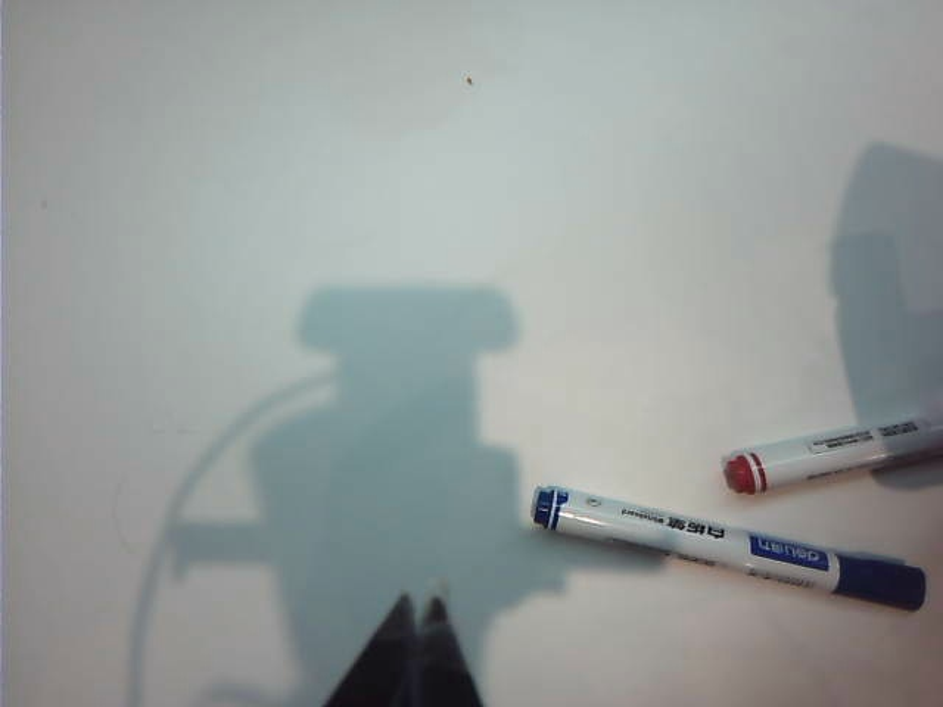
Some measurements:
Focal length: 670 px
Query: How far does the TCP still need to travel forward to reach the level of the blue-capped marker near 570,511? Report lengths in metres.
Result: ~0.129 metres
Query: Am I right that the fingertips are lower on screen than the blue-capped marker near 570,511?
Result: yes
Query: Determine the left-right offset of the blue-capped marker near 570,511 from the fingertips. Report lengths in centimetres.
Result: 4.1 centimetres right
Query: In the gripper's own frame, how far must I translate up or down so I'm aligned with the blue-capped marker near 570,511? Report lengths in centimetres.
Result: 9.6 centimetres down
